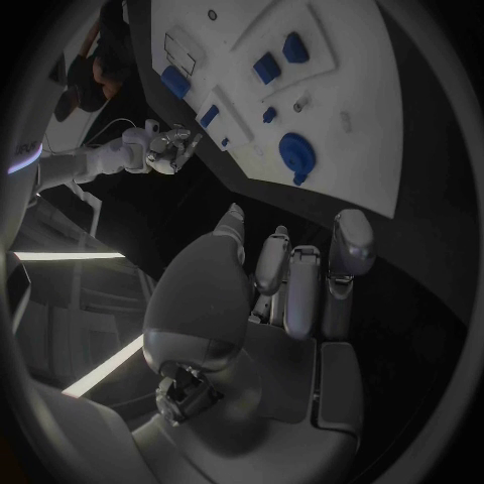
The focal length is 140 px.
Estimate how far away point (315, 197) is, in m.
0.261
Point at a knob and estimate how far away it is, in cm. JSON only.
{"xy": [295, 155], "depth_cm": 17.7}
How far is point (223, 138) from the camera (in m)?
0.295
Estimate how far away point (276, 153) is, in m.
0.239
